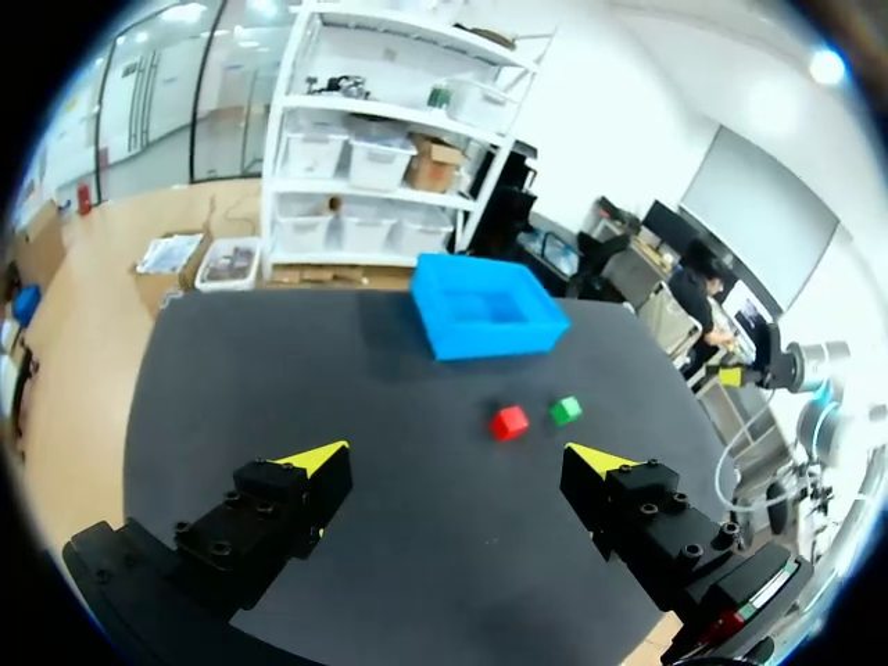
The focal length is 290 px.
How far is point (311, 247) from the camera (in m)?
1.343
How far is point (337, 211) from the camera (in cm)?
128.1
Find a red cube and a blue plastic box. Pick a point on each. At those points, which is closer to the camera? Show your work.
Red cube: pixel (509, 422), depth: about 33.9 cm
Blue plastic box: pixel (482, 305), depth: about 53.2 cm
Comparison: 33.9 < 53.2
Answer: red cube
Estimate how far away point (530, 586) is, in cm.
22.5
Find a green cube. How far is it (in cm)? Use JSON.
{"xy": [565, 410], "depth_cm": 39.1}
